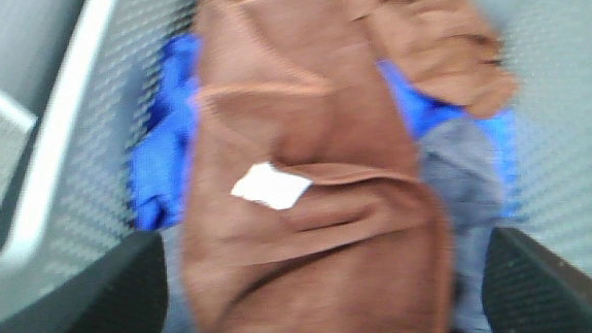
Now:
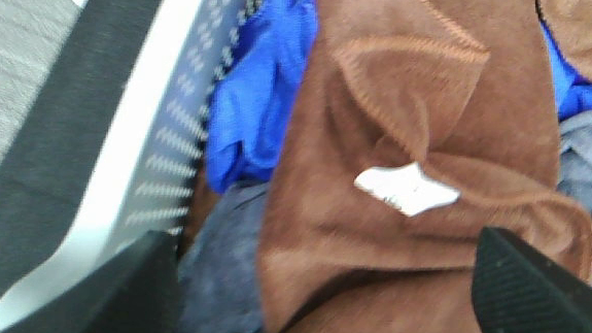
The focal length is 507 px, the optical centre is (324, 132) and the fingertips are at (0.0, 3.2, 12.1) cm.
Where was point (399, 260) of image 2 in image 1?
[291, 251]
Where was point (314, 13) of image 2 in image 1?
[199, 84]
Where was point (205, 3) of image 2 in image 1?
[93, 81]
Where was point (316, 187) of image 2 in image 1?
[217, 209]
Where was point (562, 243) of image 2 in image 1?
[417, 215]
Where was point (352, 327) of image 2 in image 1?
[260, 311]
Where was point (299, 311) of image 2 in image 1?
[224, 313]
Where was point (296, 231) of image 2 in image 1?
[206, 246]
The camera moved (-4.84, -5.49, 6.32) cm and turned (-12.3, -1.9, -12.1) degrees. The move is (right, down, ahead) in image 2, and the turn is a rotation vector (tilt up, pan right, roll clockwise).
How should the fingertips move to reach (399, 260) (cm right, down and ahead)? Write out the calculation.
Same point in image 1: (291, 251)
Lens distortion: small
Without the rotation = (291, 251) rotated by (12.3, 1.9, 12.1) degrees = (296, 133)
Shift in y = 133 - 260 = -127 px
Pixels from centre = 133 - 132 = 1 px
Depth = (focal length · move down - pixels from centre · move ahead) / shift = (507 · (-5.49) - 1 · 6.32) / (-127) = (-2783.43 - 6.32) / (-127) = -2789.75 / (-127) = 22.0 cm
Right of the camera = (x - centre x) · depth / focal length = (399 - 324) · 22.0 / 507 = 3.3 cm
Down from the camera = (y - centre y) · depth / focal length = (260 - 132) · 22.0 / 507 = 5.6 cm
From the fingertips = (right, down, depth) - fingertips = (3.3, 5.6, 22.0) - (0.0, 3.2, 12.1) = (3.3, 2.4, 9.9) cm
Is that point where the fingertips would close? no
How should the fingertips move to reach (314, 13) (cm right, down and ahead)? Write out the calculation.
Same point in image 1: (199, 84)
Lens distortion: small
Without the rotation = (199, 84) rotated by (12.3, 1.9, 12.1) degrees = (236, -53)
Shift in x = 236 - 314 = -78 px
Pixels from centre = 236 - 324 = -88 px
Depth = (focal length · move right - pixels from centre · move ahead) / shift = (507 · (-4.84) - (-88) · 6.32) / (-78) = (-2453.88 - (-556.16)) / (-78) = -1897.72 / (-78) = 24.3 cm
Right of the camera = (x - centre x) · depth / focal length = (314 - 324) · 24.3 / 507 = -0.5 cm
Down from the camera = (y - centre y) · depth / focal length = (13 - 132) · 24.3 / 507 = -5.7 cm
From the fingertips = (right, down, depth) - fingertips = (-0.5, -5.7, 24.3) - (0.0, 3.2, 12.1) = (-0.5, -8.9, 12.2) cm
Is that point where the fingertips would close? no
